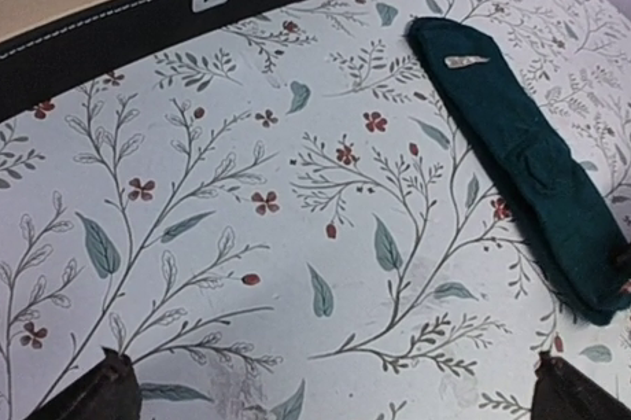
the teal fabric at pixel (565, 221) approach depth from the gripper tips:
166 millimetres.
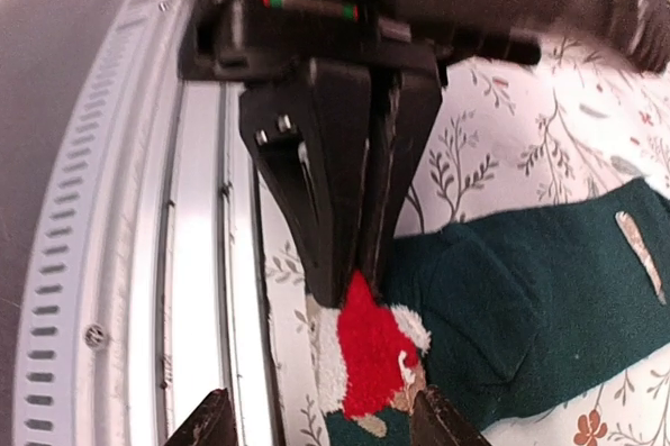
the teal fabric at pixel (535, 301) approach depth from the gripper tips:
40 millimetres.
